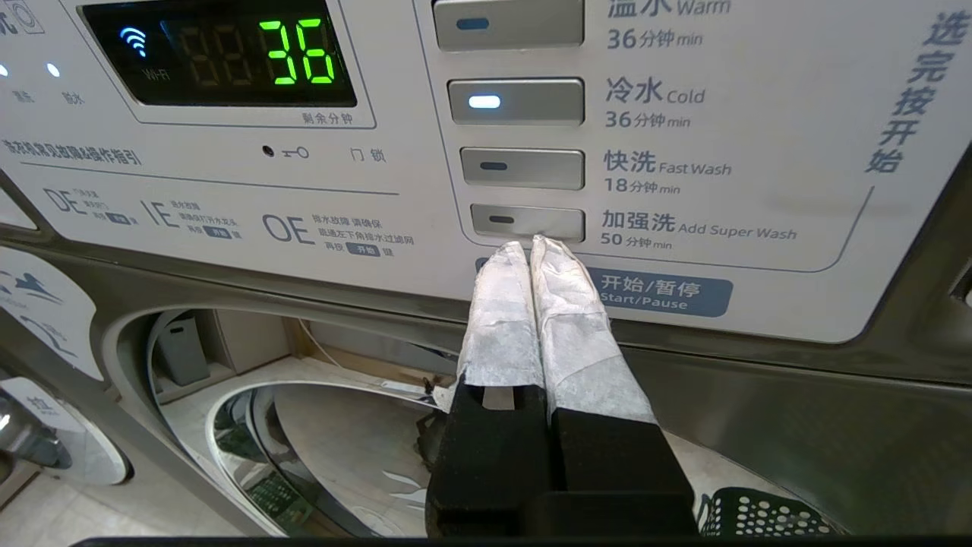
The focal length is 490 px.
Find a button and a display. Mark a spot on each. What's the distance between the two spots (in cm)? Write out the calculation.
Button: at (477, 23), depth ≈ 9.7 cm
Display: at (217, 52), depth ≈ 12.2 cm
Gap across the image ≈ 6.5 cm
Depth gap = 12.2 − 9.7 = 2.5 cm
Total distance = √(gap across the image² + depth gap²) = √(6.5² + 2.5²) = 7.0 cm
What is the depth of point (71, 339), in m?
0.321
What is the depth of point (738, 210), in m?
0.110
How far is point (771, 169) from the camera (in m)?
0.101
